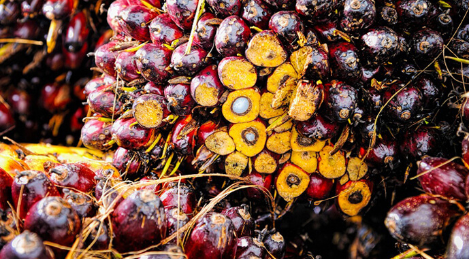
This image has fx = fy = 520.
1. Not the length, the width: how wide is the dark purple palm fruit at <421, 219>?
around 1.1 inches
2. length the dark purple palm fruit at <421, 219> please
around 1.6 inches
